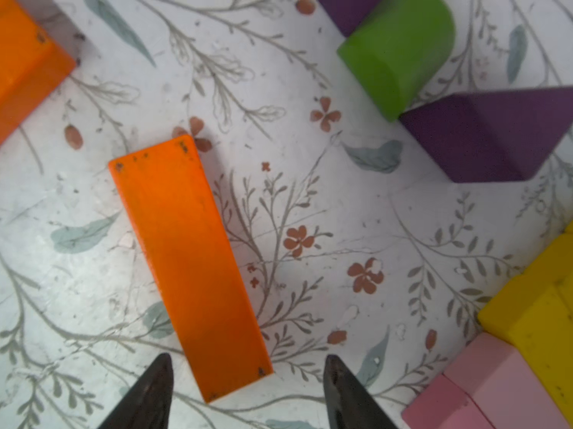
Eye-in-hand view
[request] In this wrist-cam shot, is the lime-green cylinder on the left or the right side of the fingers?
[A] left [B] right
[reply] B
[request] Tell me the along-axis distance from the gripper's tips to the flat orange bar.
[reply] 1.2 cm
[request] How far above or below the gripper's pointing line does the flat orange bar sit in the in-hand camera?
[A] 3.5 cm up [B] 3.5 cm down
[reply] A
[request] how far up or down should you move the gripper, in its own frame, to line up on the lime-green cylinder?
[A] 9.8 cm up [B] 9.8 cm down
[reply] A
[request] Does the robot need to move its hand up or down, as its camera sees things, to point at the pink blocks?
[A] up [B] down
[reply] B
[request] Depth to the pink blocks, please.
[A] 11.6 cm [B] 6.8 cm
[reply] A
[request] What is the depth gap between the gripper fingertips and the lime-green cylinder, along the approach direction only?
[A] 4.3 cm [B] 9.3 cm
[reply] A
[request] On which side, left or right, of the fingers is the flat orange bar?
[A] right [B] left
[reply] B
